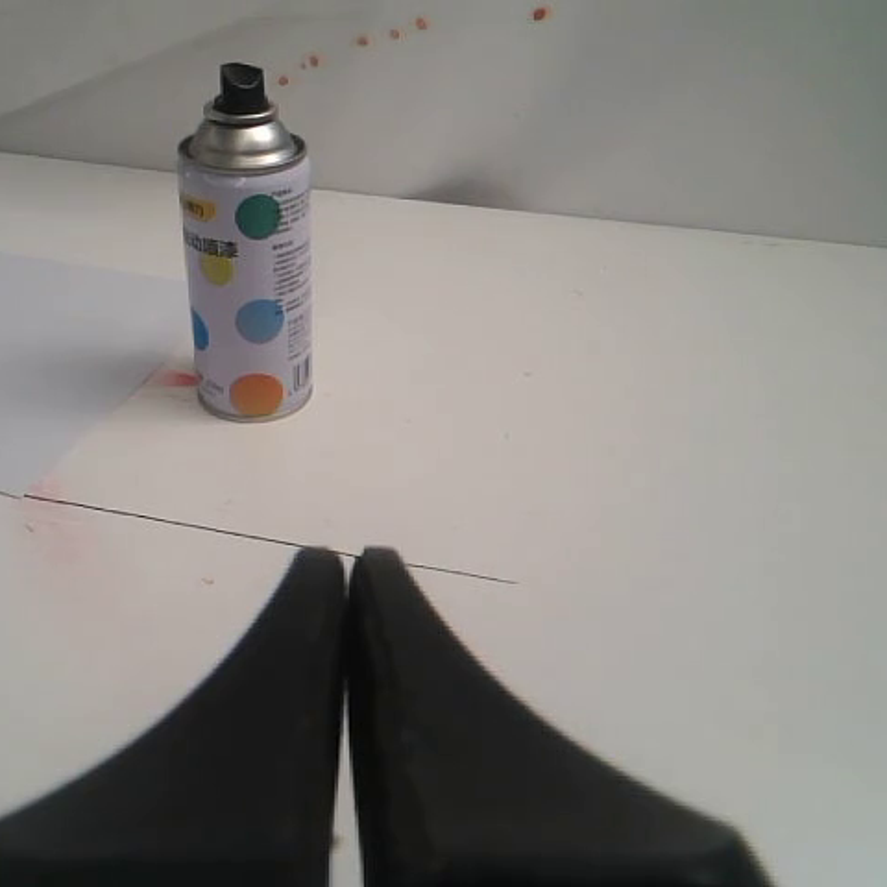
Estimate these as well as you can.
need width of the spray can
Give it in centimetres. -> approximately 5.7 cm
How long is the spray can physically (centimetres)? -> approximately 16.8 cm
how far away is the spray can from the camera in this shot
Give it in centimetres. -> approximately 38.9 cm
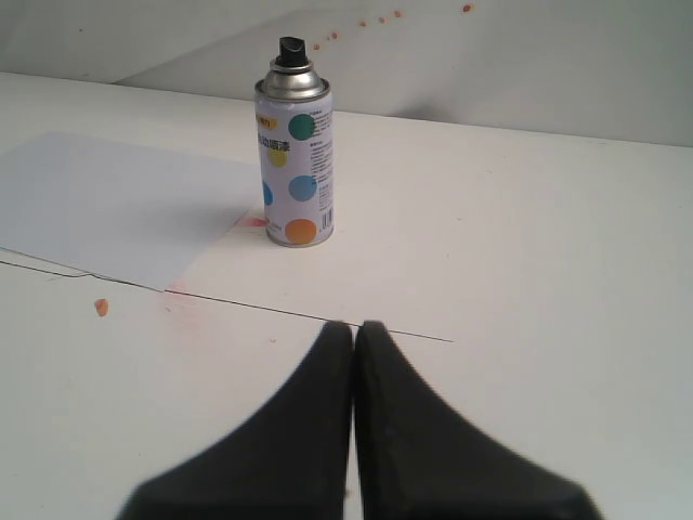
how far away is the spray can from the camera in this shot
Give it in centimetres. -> approximately 38.9 cm
